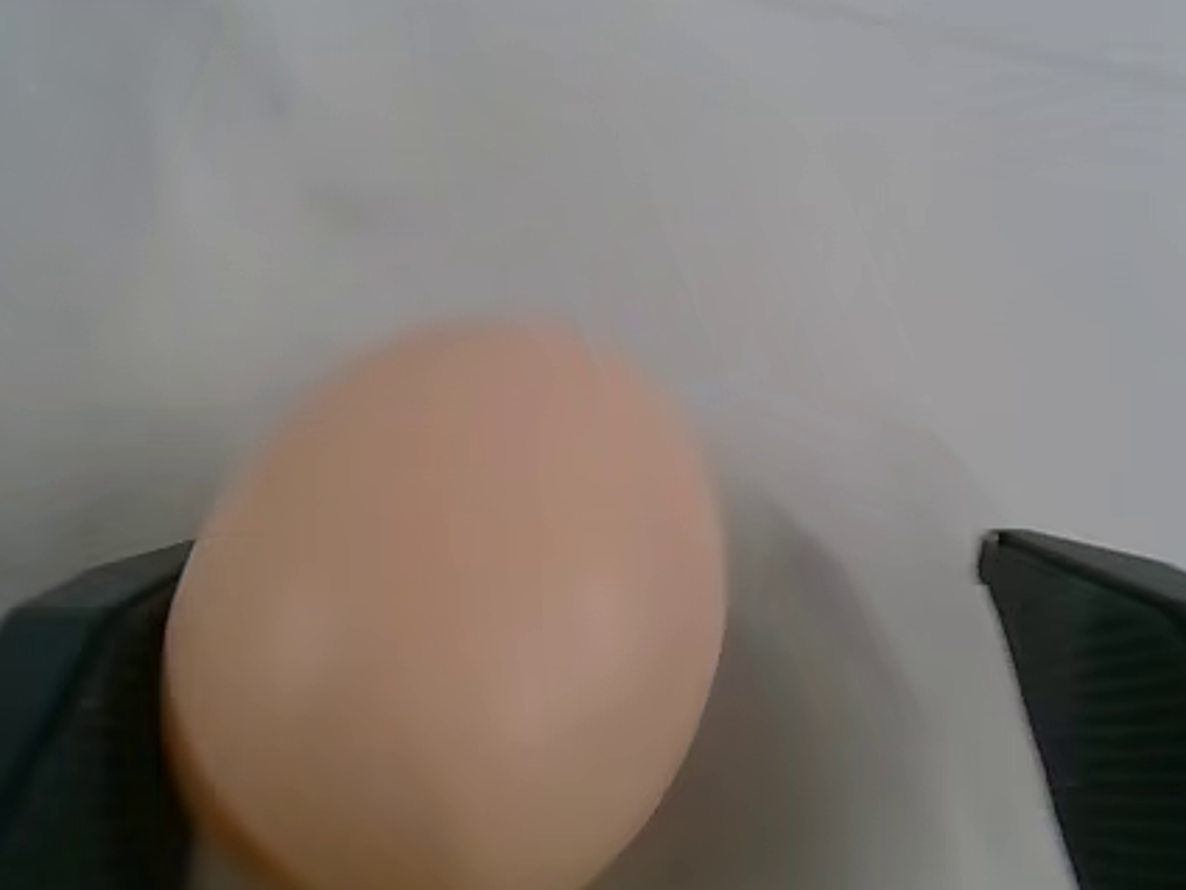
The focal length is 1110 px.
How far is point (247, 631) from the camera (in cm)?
7.5
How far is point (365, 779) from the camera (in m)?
0.071
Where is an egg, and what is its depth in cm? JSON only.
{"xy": [448, 659], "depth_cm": 7.2}
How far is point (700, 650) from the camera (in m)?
0.085
